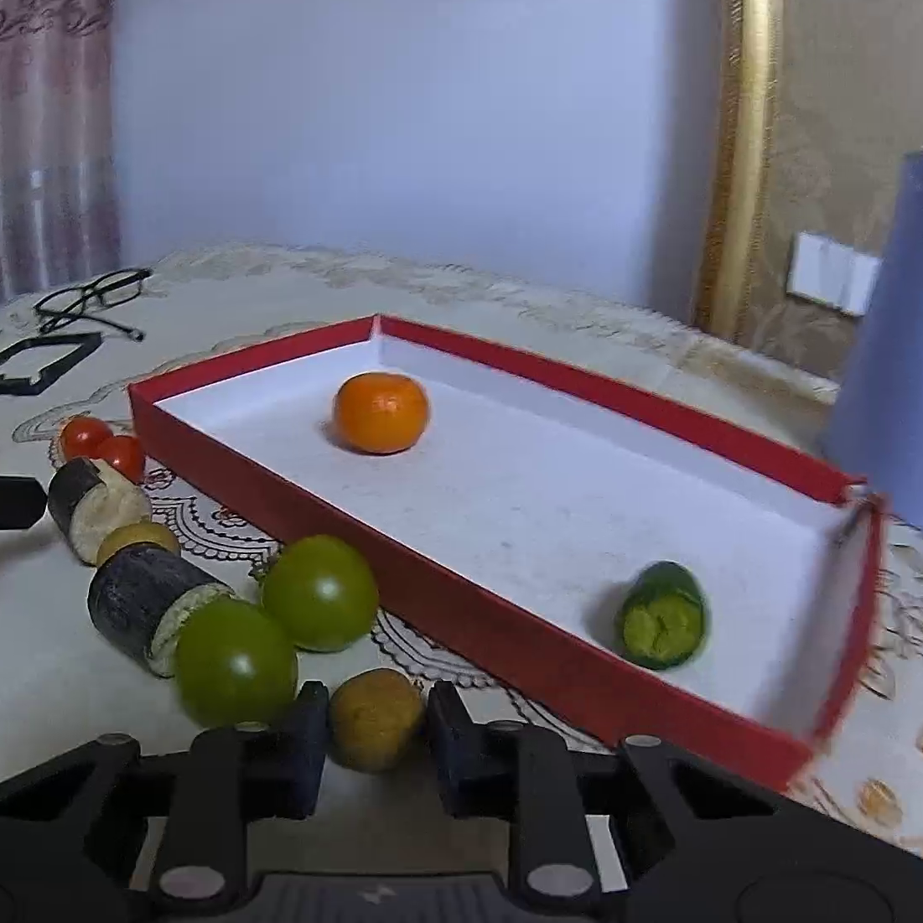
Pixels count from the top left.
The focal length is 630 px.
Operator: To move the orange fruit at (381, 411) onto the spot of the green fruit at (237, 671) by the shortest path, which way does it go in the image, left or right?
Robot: left
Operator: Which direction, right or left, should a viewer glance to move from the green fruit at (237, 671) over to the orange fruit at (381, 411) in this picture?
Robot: right
